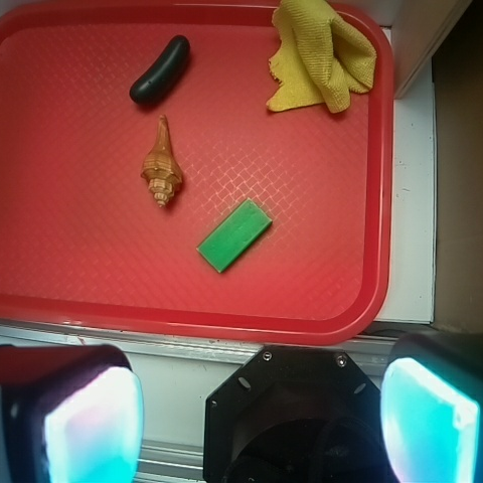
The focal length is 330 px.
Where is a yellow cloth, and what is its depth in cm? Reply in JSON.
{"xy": [322, 54], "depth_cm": 26.0}
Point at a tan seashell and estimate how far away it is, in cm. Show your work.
Pixel: (163, 169)
Opposite edges: (142, 167), (174, 157)
Span in pixels = √((174 − 142)² + (167 − 157)²) = 34 px
Physical span ≈ 2.8 cm
Depth = focal length × physical span ÷ span in pixels = 330 × 2.8 ÷ 34 = 27.2 cm
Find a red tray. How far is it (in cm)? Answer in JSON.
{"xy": [6, 152], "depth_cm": 30.1}
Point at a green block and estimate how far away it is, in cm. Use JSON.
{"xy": [233, 233], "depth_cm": 28.3}
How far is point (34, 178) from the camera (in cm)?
29.8
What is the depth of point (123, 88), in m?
0.305
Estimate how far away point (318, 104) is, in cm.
30.0
